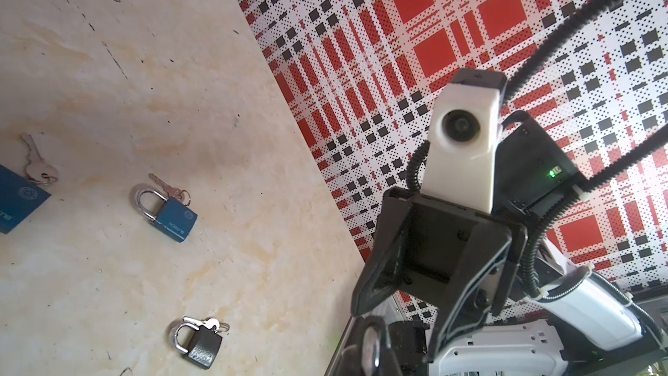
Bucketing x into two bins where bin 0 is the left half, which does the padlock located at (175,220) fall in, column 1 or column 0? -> column 0
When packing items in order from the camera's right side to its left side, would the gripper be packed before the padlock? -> yes
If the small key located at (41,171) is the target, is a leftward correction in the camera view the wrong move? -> no
